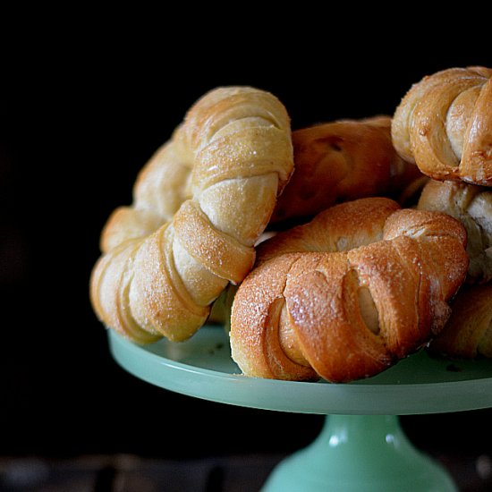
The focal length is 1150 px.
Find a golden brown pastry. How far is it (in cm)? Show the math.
Pixel: (194, 216)
Edges: (123, 334), (269, 94)
Apparent size = sqrt((269 - 123)**2 + (334 - 94)**2) = 281 px
Physical size ~ 11.0 cm
Depth = focal length * physical size / apparent size = 1150 * 11.0 / 281 = 45.0 cm
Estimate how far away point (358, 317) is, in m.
0.400
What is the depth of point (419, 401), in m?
0.403
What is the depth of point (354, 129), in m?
0.486
